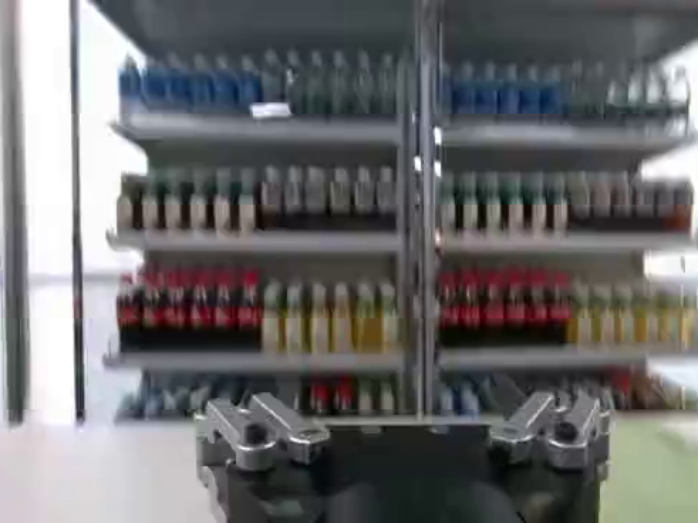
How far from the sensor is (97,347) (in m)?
1.82

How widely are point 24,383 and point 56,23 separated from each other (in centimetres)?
143.7

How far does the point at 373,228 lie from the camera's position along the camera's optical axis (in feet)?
3.35

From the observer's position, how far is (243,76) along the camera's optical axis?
3.298 ft

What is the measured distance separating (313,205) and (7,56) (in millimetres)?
1556

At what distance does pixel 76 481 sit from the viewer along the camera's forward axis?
47.1 cm

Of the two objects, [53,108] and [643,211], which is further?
[53,108]

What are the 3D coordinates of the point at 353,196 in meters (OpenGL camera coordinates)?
(0.011, 0.142, -1.034)

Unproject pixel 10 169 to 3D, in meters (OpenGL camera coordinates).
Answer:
(-1.286, 0.349, -1.831)

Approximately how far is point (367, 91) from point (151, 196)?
19.90 inches

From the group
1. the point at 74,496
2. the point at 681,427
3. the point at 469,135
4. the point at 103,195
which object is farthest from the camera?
the point at 103,195

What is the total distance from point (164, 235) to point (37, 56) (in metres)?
1.43

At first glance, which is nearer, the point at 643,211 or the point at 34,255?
the point at 643,211

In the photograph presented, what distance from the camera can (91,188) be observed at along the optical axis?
176.3cm

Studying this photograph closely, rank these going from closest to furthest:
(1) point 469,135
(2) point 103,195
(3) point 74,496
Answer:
1. (3) point 74,496
2. (1) point 469,135
3. (2) point 103,195

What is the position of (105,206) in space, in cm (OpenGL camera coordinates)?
(-90.3, 20.3, -177.9)

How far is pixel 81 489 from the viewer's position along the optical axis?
0.46 meters

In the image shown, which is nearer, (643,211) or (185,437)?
(185,437)

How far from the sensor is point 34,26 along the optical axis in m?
1.86

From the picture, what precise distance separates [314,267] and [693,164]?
1.78 metres

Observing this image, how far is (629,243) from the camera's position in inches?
38.76

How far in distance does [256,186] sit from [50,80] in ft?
4.68

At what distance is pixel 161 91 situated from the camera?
3.304 feet
